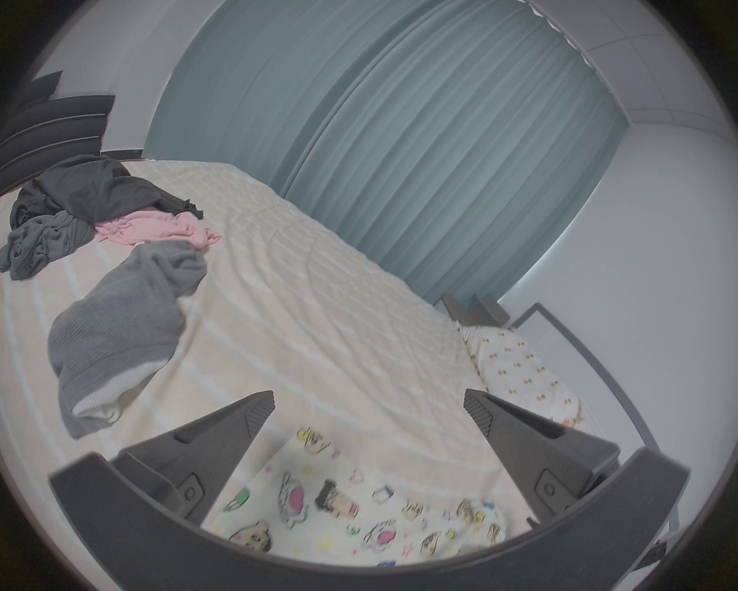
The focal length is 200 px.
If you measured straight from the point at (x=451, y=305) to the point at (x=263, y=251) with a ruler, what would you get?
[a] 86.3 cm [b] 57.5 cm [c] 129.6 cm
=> c
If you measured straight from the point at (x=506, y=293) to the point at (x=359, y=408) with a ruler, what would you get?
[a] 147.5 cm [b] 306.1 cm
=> a
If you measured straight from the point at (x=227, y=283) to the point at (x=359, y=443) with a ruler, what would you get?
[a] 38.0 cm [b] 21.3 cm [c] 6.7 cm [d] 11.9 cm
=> a
